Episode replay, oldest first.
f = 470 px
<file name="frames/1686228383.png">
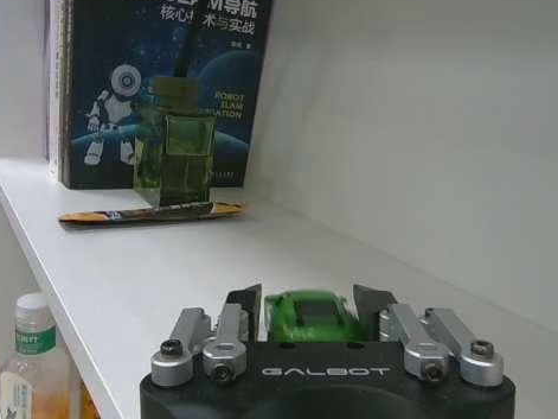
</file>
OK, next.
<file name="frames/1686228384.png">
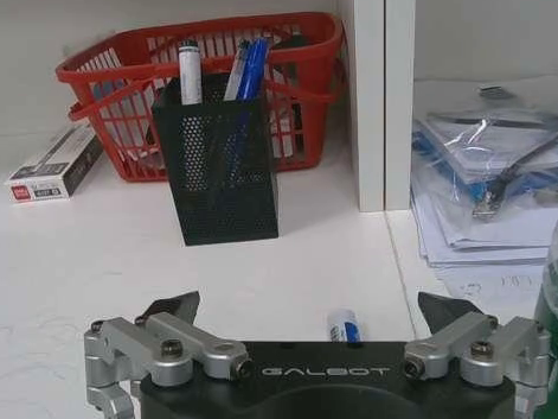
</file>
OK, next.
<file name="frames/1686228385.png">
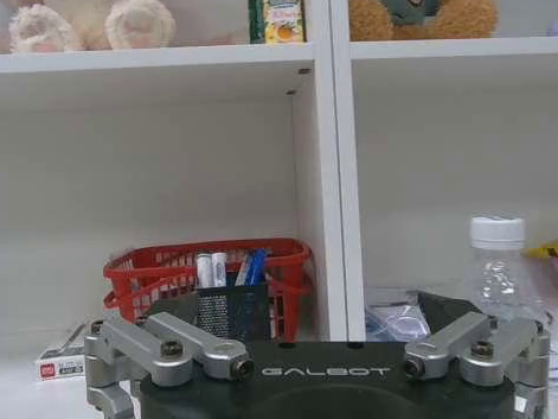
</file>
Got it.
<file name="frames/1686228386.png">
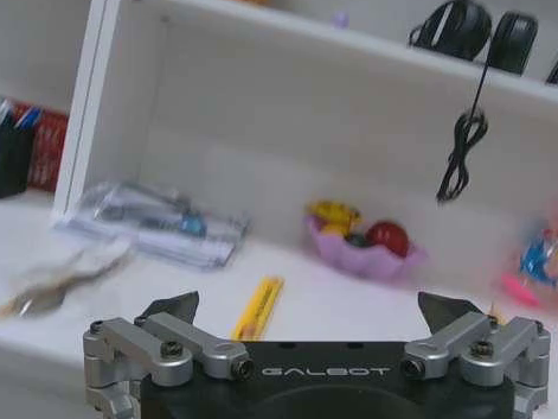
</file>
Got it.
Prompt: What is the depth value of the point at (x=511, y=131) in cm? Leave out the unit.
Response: 86.3

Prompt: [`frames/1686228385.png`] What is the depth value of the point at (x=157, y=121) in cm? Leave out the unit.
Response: 69.2

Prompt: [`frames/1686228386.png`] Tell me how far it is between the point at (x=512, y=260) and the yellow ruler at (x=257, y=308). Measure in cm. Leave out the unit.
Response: 62.5

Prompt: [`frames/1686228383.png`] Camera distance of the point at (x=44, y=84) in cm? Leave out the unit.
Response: 54.3

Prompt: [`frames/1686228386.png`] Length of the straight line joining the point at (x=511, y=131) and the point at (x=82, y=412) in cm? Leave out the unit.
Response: 83.2

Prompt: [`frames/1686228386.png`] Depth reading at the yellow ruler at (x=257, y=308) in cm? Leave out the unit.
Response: 50.9

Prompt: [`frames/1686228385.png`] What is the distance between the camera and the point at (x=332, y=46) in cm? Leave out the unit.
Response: 47.2

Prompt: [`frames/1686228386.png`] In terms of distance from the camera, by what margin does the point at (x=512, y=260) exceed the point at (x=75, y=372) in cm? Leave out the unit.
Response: 55.5

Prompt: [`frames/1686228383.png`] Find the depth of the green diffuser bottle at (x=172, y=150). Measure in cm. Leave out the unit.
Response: 39.4

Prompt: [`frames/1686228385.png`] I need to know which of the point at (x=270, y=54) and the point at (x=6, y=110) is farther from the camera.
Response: point at (x=6, y=110)

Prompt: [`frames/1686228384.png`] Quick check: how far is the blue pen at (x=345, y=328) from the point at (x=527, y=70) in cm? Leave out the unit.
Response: 44.8

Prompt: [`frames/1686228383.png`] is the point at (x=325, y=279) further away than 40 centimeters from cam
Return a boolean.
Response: False

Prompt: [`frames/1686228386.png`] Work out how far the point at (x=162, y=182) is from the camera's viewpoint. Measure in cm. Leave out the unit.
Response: 91.1

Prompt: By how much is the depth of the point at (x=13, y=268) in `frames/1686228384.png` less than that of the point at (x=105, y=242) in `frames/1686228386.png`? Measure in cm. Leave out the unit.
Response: 22.7

